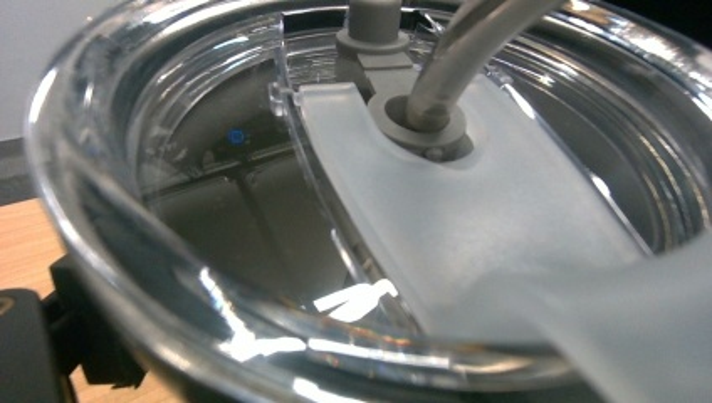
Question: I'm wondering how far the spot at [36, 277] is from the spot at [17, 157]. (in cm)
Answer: Roughly 156 centimeters in a straight line.

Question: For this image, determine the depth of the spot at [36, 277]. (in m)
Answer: 0.31 meters or so.

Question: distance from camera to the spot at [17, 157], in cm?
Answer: 143 centimeters.

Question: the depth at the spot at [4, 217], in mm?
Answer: The depth is 363 millimeters.

